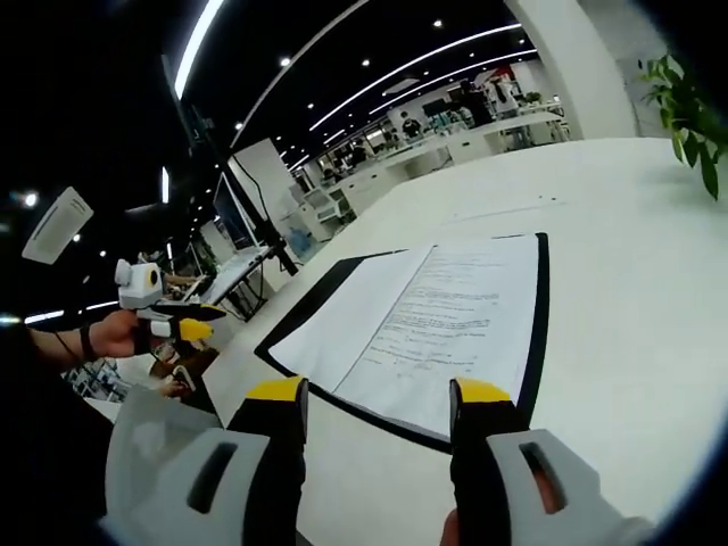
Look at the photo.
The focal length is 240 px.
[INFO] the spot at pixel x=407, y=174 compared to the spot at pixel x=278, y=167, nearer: The spot at pixel x=407, y=174.
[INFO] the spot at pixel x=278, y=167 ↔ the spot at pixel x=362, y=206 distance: 2.58 m.
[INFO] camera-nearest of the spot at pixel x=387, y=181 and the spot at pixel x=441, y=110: The spot at pixel x=387, y=181.
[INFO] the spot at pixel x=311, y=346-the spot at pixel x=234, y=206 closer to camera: The spot at pixel x=311, y=346.
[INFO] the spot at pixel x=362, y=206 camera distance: 2.92 m.
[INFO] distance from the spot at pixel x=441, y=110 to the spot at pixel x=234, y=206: 5.70 m.
